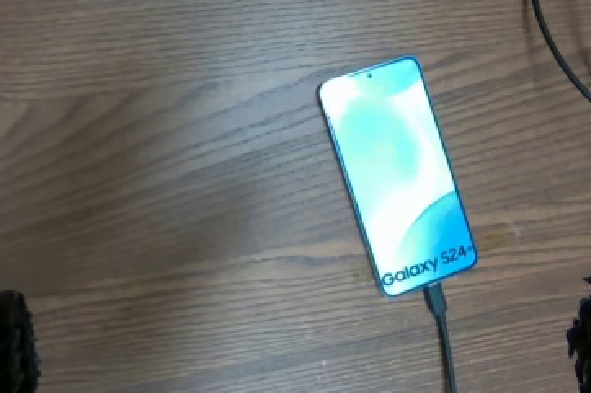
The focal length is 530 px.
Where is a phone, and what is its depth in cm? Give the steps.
Pixel: (376, 101)
Endpoints: (365, 68), (431, 282)
Span in pixels = √((431 - 365)² + (282 - 68)²) = 224 px
Real span ≈ 15.7 cm
Distance = focal length · real span / span in pixels = 530 · 15.7 / 224 = 37.1 cm
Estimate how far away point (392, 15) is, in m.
0.38
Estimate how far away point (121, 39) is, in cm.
34.9
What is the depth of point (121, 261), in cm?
34.7
